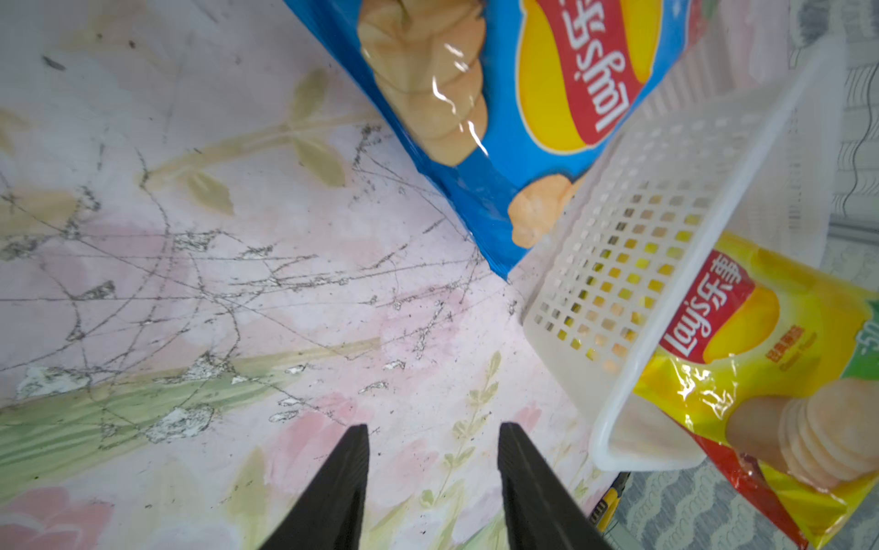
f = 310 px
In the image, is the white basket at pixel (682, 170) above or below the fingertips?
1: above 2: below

1

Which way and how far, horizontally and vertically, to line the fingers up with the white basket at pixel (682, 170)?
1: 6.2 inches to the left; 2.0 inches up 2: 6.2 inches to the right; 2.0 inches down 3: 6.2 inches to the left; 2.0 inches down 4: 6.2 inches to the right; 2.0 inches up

4

